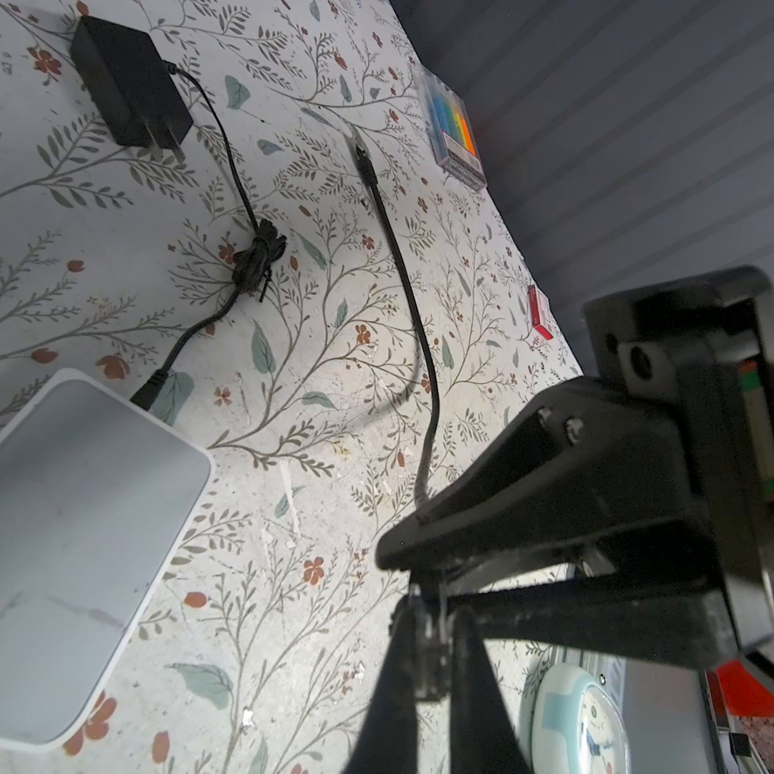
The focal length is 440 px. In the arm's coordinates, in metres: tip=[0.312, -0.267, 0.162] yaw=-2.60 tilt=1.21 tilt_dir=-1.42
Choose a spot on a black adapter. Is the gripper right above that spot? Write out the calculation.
Black adapter: pixel (125, 73)
Where the gripper would land: (429, 638)
Error right in the picture ≈ -0.108 m
Error up in the picture ≈ 0.239 m
Picture right, in the arm's axes = (cos(yaw), sin(yaw)) = (cos(-2.60), sin(-2.60)) = (-0.857, -0.516)
Picture up, in the arm's axes = (-sin(yaw), cos(yaw)) = (0.516, -0.857)
Move = error right × picture right + error up × picture up = -0.108 × (-0.857, -0.516) + 0.239 × (0.516, -0.857) = (0.216, -0.149) m
New position = tip + move = (0.312, -0.267) + (0.216, -0.149) = (0.528, -0.416) m
Distance to move = √(0.216² + (-0.149)²) = 0.262 m
Lined up (within 0.02 m)? 0.262 ≥ 0.02, so no
